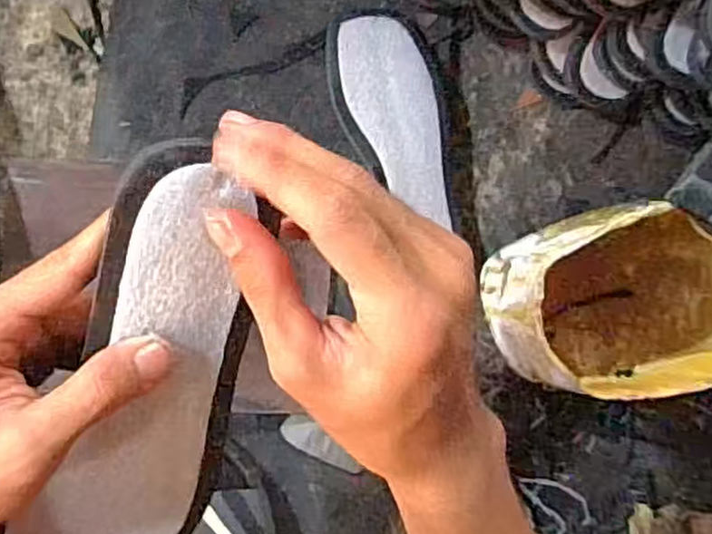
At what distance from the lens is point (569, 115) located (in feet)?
2.072

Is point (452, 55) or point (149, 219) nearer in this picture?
point (149, 219)

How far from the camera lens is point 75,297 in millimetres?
257

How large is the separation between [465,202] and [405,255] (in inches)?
15.38

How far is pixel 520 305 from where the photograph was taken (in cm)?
51.9

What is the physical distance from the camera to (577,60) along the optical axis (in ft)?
1.938

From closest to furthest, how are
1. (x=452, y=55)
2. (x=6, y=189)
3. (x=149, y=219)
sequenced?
(x=149, y=219) < (x=6, y=189) < (x=452, y=55)

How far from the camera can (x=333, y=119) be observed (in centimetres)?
56.7

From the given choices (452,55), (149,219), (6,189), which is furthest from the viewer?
(452,55)

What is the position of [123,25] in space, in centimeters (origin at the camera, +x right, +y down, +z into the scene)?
(-19.3, -20.1, 53.6)

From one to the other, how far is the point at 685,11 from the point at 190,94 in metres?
0.367

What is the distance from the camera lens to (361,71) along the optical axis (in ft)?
1.838

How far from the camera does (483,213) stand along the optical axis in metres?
0.619

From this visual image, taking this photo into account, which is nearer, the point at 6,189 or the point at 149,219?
the point at 149,219

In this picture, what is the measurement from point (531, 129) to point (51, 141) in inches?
16.26

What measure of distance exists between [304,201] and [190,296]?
0.238ft

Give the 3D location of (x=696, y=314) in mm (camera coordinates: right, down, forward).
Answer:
(257, 30, 591)

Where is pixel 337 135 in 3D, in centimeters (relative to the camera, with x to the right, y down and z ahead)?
(-1.7, -11.1, 56.8)

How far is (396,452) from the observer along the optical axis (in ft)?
0.870

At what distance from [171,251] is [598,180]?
472 millimetres

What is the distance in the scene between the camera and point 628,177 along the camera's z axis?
0.626m

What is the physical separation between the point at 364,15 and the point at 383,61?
43mm
